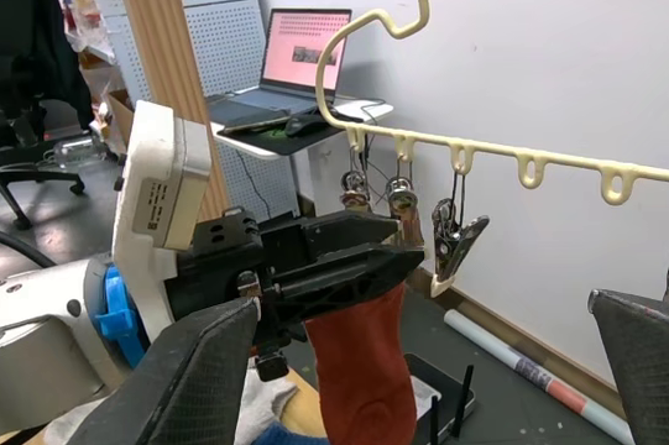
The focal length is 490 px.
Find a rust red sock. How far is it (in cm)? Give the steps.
Pixel: (366, 398)
Endpoints: (320, 383), (408, 374)
Apparent span = sqrt((408 - 320)^2 + (383 - 374)^2) = 88 px
Real span ≈ 6.6 cm
Distance from the camera = focal length * real span / apparent span = 490 * 6.6 / 88 = 36.8 cm
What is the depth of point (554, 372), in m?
1.243
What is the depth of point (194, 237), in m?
0.190
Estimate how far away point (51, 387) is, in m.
0.177
